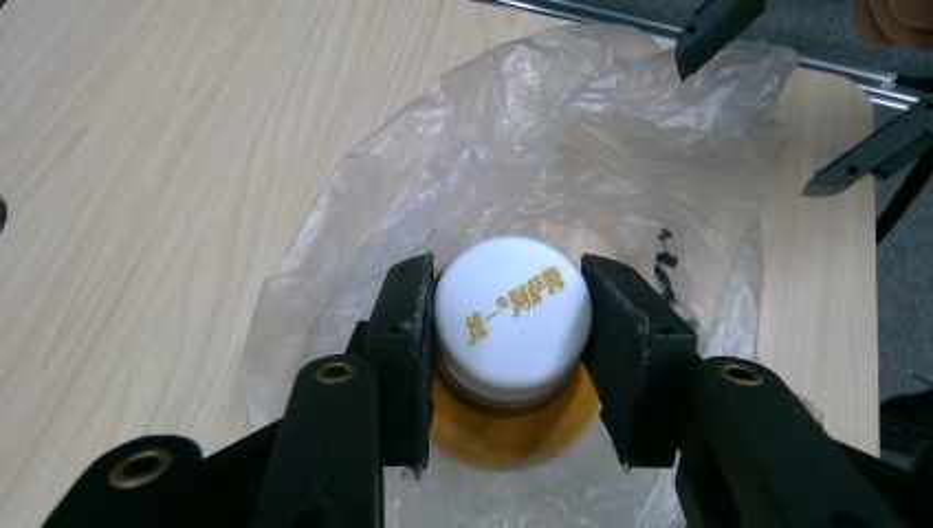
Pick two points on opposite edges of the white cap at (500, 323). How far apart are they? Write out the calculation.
True span ≈ 3.0 cm
Endpoints: (436, 323), (590, 323)
Span in pixels = 590 - 436 = 154 px
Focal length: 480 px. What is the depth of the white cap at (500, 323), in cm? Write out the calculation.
Depth = focal length × true span / span in pixels = 480 × 3.0 / 154 = 9.4 cm
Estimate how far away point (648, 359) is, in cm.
7.5
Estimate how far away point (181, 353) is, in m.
0.255
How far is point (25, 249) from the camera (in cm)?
27.9
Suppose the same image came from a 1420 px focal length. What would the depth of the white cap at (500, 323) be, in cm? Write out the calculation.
Depth = focal length × true span / span in pixels = 1420 × 3.0 / 154 = 27.7 cm
